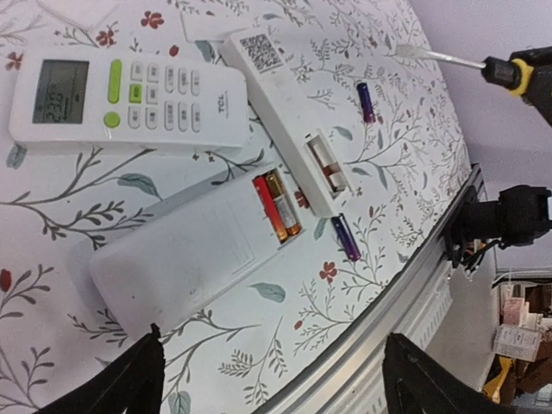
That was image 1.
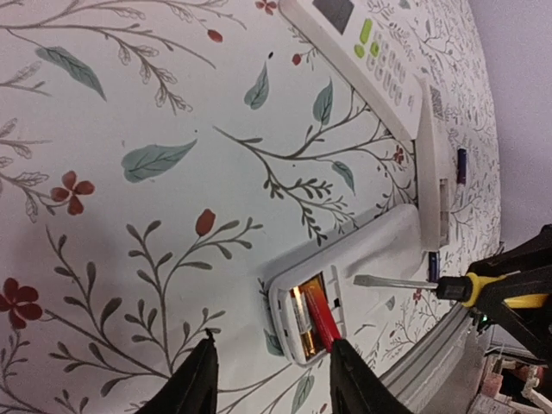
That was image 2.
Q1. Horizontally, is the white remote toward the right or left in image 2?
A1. Right.

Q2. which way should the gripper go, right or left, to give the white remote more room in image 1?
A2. Right.

